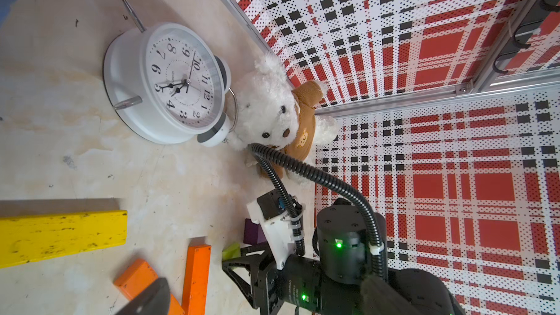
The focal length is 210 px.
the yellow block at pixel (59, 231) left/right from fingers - left by 6 inches
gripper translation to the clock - left by 4 inches / up by 3 inches / forward by 6 inches
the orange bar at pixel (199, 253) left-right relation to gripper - left
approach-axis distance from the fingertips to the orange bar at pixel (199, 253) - 5 inches
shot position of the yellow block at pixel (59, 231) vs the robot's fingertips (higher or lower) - higher
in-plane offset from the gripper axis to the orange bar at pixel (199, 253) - left by 3 inches / down by 5 inches
